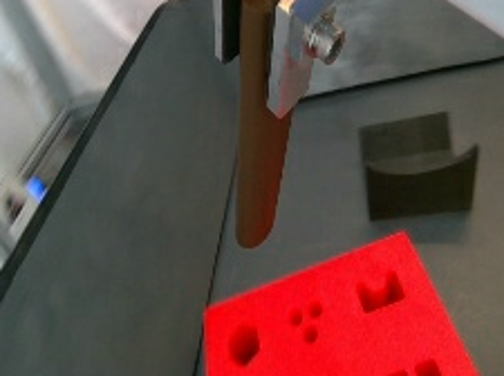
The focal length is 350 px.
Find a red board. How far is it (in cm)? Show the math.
Location: (361, 336)
Opposite edges: (204, 327), (453, 327)
Size in the image = 453 - 204 = 249 px
Physical size ≈ 23.8 cm
Depth = focal length * physical size / size in the image = 350 * 23.8 / 249 = 33.5 cm
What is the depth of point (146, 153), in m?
0.504
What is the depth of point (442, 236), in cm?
41.4
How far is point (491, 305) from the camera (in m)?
0.353
